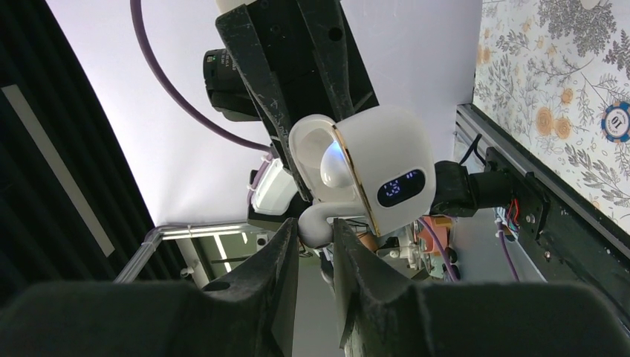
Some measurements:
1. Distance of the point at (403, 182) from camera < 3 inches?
No
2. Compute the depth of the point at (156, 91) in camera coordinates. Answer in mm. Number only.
798
